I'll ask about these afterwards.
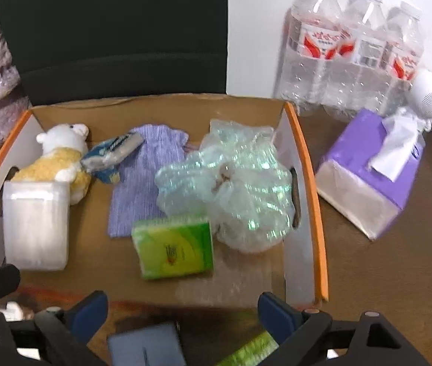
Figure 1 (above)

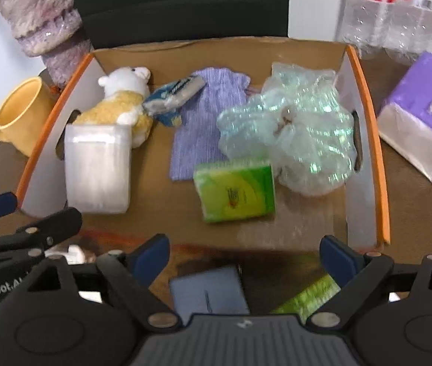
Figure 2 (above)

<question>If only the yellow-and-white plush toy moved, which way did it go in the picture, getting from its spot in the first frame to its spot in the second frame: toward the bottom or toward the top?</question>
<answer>toward the top</answer>
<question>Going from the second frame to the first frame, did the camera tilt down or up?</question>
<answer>up</answer>
